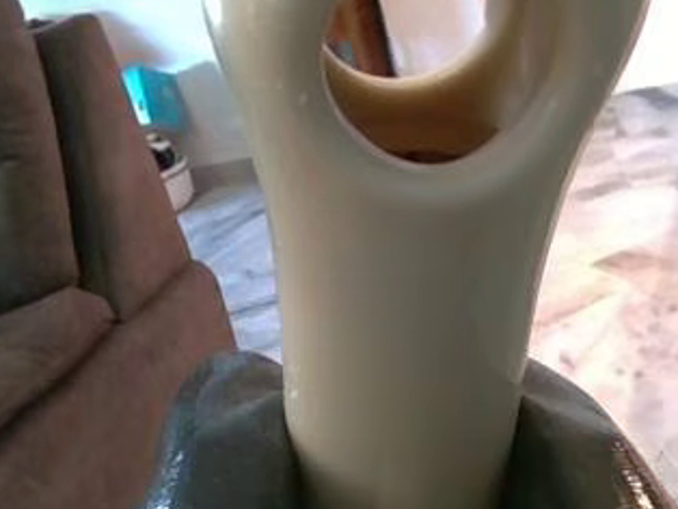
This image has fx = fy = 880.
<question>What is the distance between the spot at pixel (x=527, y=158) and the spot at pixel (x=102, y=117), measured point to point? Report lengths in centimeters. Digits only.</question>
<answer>108.8</answer>
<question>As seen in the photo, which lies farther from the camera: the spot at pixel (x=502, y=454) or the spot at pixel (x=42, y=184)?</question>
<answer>spot at pixel (x=42, y=184)</answer>
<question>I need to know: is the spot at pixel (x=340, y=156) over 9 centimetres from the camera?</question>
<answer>No</answer>
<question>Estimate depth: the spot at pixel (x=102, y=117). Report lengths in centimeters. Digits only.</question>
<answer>109.5</answer>
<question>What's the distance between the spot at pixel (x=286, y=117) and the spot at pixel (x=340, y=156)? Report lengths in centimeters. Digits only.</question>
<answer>0.5</answer>
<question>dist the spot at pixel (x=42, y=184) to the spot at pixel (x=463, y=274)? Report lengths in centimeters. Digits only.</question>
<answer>102.0</answer>
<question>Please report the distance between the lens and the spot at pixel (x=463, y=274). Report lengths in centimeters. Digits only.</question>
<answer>6.2</answer>
